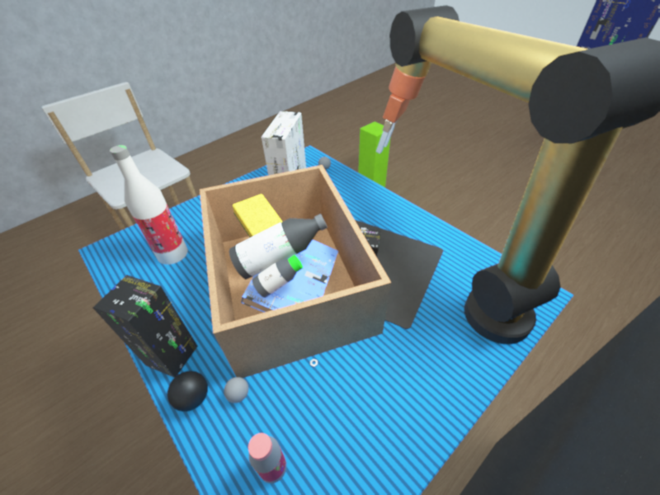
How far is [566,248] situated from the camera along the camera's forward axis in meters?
2.03

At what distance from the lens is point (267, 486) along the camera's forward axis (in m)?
0.52

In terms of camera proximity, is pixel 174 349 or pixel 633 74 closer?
pixel 633 74

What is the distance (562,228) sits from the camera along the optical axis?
0.51 m

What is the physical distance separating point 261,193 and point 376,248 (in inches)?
12.49

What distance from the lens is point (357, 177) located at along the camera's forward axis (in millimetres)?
1105

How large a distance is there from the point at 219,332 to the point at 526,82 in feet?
1.88

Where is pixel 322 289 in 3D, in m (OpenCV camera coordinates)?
(-0.016, 0.087, 0.702)

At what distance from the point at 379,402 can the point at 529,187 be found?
43.5 cm

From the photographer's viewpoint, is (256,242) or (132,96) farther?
(132,96)

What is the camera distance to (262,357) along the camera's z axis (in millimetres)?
615

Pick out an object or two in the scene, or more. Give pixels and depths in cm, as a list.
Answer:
- bottle (275, 245): 62.2 cm
- box (285, 143): 85.7 cm

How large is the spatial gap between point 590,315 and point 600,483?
173.7 cm

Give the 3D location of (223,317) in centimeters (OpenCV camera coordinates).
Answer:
(-18.3, 12.0, 57.9)

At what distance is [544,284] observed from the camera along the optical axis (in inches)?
23.76

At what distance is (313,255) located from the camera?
0.75 m

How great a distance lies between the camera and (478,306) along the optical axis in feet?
2.22

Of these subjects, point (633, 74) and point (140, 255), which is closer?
point (633, 74)
